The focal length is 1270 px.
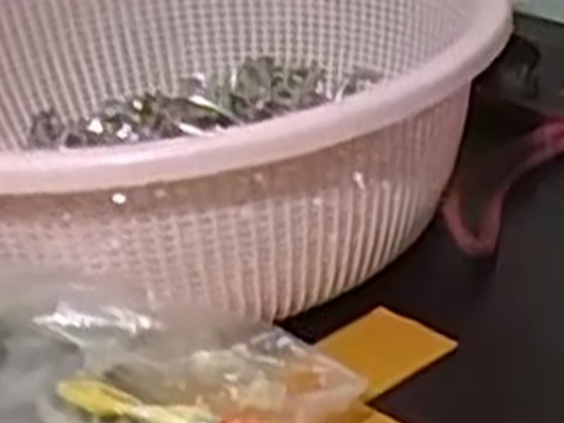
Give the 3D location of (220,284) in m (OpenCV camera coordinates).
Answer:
(-0.021, 0.025, 0.449)

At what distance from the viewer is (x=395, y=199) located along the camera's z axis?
48.2cm

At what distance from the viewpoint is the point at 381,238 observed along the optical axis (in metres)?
0.488

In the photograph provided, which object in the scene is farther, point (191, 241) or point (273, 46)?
point (273, 46)

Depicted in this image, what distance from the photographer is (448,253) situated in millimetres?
513

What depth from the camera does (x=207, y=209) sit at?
17.08 inches

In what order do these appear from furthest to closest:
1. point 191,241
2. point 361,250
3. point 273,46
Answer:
1. point 273,46
2. point 361,250
3. point 191,241

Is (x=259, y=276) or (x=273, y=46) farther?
(x=273, y=46)

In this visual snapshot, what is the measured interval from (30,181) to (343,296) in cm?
13.8

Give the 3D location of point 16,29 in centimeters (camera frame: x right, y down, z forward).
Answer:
(-12.5, -8.7, 63.9)

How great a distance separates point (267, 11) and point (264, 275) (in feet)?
0.777

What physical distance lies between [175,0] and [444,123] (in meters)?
0.225

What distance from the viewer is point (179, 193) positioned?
430 millimetres

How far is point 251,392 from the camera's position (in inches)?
16.65

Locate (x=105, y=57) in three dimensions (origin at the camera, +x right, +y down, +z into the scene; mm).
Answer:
(-87, -77, 664)

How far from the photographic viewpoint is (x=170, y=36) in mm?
666

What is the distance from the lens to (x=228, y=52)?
66.3cm

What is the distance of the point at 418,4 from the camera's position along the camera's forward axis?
59.9cm

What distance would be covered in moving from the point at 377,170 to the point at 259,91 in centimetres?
18.1

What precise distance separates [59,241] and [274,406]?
92 millimetres

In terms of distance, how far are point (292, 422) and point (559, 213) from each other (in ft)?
0.590

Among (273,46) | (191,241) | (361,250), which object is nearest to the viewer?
(191,241)
